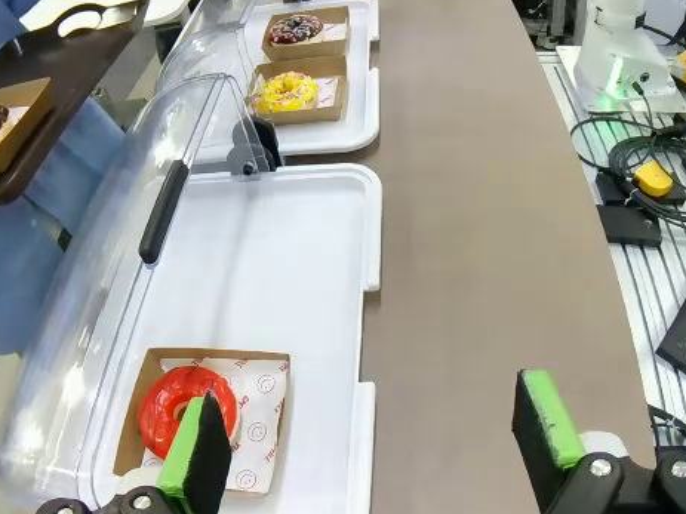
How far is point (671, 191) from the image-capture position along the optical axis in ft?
2.77

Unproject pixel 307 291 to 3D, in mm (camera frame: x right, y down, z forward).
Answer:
(-35, 34, 535)

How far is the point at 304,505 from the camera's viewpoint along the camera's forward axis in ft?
1.30

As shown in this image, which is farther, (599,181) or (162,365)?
(599,181)

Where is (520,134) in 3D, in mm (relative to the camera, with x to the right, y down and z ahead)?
(254, -173, 724)

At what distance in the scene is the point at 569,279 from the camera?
0.56m

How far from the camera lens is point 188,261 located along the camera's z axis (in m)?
0.56

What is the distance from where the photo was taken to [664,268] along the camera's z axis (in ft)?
2.48

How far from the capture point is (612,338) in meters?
0.50

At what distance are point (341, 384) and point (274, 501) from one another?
12.2 centimetres

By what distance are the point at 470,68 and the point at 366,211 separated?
40.9 cm

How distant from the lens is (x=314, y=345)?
1.627 feet

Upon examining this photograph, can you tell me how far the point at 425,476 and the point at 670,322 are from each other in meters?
0.50

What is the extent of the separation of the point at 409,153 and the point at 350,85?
0.18 metres

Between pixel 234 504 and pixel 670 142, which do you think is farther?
pixel 670 142

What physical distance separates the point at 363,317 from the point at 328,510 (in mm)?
194

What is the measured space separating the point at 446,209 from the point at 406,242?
0.07m

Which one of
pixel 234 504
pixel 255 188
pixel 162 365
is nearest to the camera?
pixel 234 504

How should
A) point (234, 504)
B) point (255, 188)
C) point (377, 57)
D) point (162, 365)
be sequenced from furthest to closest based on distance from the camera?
point (377, 57) > point (255, 188) > point (162, 365) > point (234, 504)

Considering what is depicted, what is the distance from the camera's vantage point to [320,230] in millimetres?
589

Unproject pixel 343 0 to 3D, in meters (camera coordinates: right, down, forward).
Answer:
(0.005, -0.518, 1.005)

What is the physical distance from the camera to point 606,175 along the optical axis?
2.900ft

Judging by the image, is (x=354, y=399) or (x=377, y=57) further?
(x=377, y=57)
